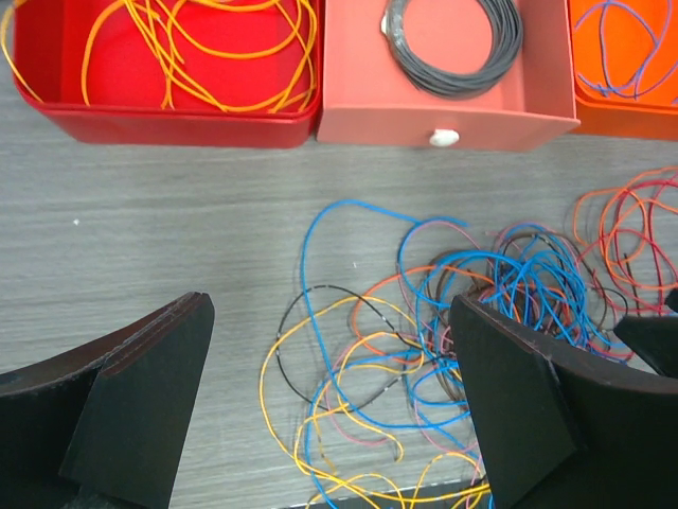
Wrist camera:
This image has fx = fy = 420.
As viewed by the camera, the gripper fingers sit, relative to the shallow red plastic tray @ (125, 82), on the right.
The side of the image the shallow red plastic tray @ (125, 82) must move toward to reach the pink box @ (373, 105) is the right.
